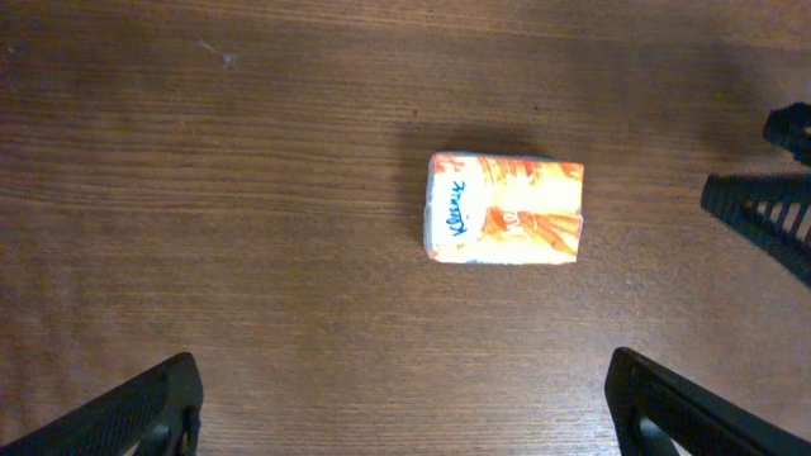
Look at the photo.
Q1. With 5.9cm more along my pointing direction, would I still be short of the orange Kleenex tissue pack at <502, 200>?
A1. Yes.

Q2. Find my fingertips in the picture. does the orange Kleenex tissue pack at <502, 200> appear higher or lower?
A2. Higher.

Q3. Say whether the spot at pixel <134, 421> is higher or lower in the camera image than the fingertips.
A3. Lower.

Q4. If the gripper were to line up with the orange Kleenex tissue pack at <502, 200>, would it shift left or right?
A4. Right.

